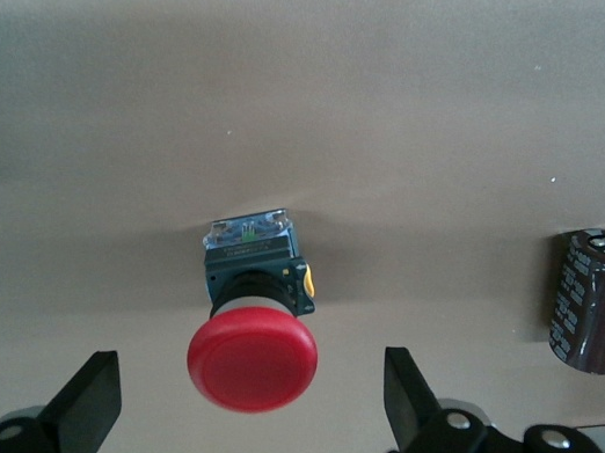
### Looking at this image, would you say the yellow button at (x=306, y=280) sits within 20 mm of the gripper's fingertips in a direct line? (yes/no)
No

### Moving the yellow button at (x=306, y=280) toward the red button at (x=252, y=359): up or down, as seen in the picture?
Down

